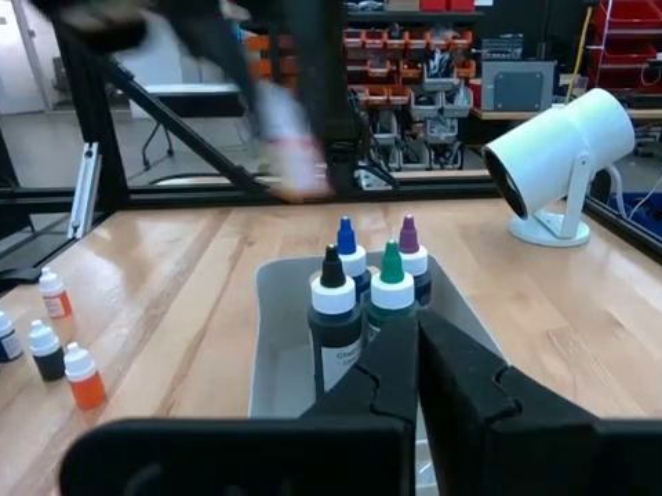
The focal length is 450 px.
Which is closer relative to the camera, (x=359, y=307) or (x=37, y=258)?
(x=359, y=307)

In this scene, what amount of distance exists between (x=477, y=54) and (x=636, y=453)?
238.4 cm

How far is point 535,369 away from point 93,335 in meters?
0.380

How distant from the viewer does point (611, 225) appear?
577 millimetres

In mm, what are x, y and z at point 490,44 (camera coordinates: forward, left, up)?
(4137, -1513, 1929)

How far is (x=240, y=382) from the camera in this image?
0.348 metres

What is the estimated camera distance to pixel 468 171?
82.4 centimetres

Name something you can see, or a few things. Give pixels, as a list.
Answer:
- tray (273, 343)

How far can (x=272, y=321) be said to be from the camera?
1.162 feet

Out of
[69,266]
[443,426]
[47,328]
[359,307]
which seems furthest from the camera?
[69,266]

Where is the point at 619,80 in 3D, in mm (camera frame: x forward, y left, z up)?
(3464, -2364, 1374)

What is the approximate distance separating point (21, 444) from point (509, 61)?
2.313 meters

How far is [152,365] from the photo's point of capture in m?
0.373

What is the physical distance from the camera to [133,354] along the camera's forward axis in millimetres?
389

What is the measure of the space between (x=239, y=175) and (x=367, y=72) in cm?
162.4

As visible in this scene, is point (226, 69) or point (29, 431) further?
point (29, 431)

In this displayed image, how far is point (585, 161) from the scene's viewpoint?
1.595 ft

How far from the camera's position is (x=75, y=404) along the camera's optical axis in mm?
339
